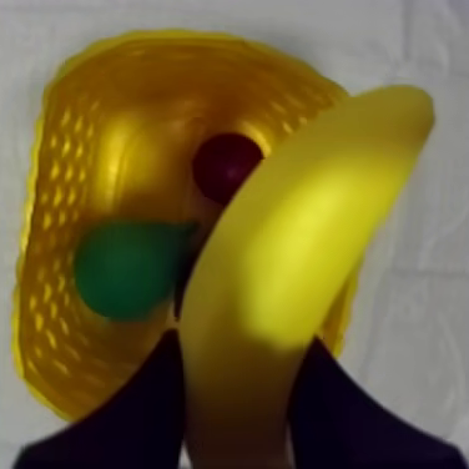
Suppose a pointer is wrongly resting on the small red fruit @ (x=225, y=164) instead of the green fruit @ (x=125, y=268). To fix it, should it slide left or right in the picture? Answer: Left.
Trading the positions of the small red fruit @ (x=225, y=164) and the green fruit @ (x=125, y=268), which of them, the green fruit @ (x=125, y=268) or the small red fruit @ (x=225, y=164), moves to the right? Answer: The green fruit.
